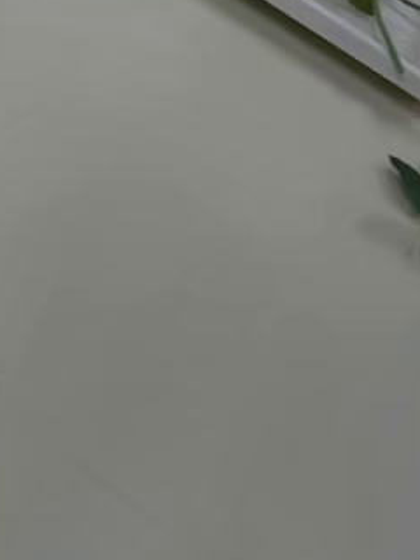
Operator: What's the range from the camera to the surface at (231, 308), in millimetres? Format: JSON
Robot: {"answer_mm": 462}
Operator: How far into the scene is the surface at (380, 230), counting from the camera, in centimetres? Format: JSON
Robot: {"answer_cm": 56.5}
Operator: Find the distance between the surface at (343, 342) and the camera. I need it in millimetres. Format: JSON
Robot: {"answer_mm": 489}
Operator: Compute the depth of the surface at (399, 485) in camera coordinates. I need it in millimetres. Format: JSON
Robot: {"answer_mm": 450}
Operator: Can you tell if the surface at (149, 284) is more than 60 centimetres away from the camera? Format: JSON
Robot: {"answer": false}
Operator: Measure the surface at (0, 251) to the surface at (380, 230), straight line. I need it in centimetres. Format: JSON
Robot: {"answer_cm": 30.7}
